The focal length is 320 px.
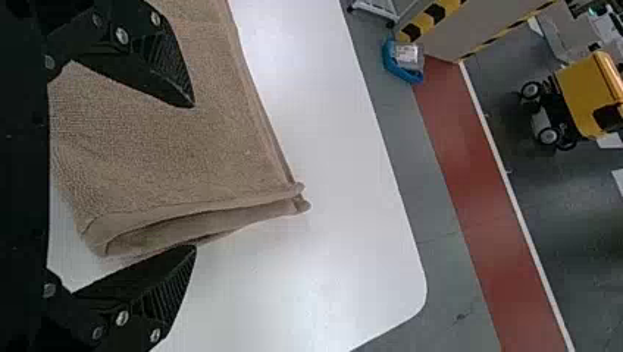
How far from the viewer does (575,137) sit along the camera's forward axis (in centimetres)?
325.2

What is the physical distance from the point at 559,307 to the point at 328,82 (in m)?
2.813

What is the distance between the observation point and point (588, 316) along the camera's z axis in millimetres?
2518

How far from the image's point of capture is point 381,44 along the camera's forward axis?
6.925ft

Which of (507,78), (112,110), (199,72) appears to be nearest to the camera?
(112,110)

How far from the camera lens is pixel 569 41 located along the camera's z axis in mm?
5353

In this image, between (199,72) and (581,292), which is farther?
(581,292)

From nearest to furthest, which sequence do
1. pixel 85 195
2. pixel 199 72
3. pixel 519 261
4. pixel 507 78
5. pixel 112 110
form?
pixel 85 195, pixel 112 110, pixel 199 72, pixel 519 261, pixel 507 78

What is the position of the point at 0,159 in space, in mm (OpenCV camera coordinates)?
(-93, -5, 94)

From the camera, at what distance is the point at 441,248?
176.6cm

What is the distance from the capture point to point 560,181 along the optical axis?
128.62 inches

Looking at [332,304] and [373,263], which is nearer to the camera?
[332,304]

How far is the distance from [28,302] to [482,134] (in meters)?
2.886

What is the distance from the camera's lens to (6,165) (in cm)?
9.4

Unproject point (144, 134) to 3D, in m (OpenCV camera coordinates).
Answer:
(-0.140, -0.033, 0.259)

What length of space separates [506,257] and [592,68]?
226.6 centimetres

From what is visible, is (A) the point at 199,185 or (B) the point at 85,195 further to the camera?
(A) the point at 199,185

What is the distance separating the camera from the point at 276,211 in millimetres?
282

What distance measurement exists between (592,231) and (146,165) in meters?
4.302

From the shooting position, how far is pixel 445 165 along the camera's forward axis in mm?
2084

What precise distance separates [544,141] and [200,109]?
3892 mm

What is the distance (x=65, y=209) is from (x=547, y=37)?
6688 mm

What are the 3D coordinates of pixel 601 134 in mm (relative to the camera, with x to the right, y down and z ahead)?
(2832, -402, 3138)
